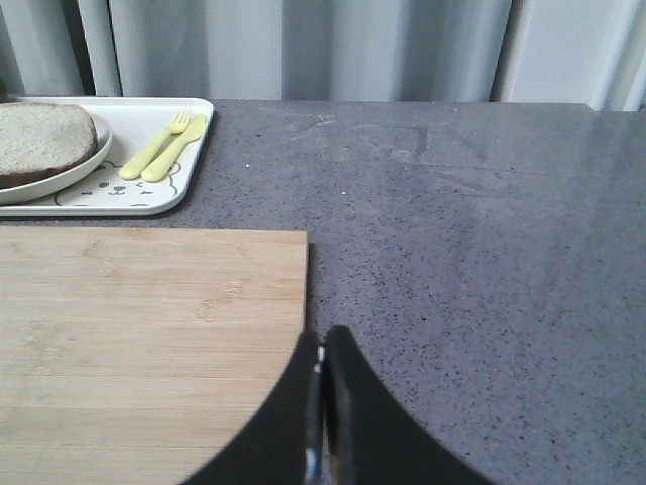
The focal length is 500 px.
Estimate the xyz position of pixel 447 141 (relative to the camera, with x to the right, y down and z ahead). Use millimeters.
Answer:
(156, -108, 606)

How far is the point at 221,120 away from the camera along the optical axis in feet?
2.128

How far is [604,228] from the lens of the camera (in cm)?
46.3

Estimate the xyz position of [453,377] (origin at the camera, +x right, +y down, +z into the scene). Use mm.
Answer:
(87, 95, 325)

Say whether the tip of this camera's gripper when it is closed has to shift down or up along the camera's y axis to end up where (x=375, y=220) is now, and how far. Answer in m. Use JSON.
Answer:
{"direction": "up", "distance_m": 0.042}

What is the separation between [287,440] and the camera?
2.78 inches

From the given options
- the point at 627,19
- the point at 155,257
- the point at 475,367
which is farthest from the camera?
the point at 627,19

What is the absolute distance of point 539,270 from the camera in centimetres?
41.4

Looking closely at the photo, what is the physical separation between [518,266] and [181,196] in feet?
1.023

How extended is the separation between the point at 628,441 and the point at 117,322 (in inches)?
12.82

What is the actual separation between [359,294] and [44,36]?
56.9 cm

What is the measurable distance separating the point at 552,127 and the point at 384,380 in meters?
0.470

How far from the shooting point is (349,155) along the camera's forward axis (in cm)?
57.6

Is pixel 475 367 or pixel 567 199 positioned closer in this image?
pixel 475 367

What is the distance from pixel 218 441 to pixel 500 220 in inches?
12.82

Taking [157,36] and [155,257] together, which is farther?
[157,36]

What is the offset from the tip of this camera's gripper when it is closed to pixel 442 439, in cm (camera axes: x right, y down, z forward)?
(6.9, 8.9, 17.5)

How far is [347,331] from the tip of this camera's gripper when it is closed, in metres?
0.013

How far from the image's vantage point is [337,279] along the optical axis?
0.400m

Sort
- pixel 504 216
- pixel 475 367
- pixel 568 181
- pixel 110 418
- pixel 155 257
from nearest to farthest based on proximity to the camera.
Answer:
pixel 110 418 → pixel 475 367 → pixel 155 257 → pixel 504 216 → pixel 568 181

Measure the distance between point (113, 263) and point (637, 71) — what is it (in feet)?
2.234

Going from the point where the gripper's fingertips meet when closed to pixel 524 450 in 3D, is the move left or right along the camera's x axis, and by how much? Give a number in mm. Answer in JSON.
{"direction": "right", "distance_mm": 114}

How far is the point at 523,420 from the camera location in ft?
0.987

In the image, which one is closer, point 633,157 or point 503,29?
point 633,157

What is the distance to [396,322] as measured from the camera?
364 mm

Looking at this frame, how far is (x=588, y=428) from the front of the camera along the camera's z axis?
0.297 meters

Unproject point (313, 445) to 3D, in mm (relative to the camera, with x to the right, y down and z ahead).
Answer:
(-1, 30, 70)
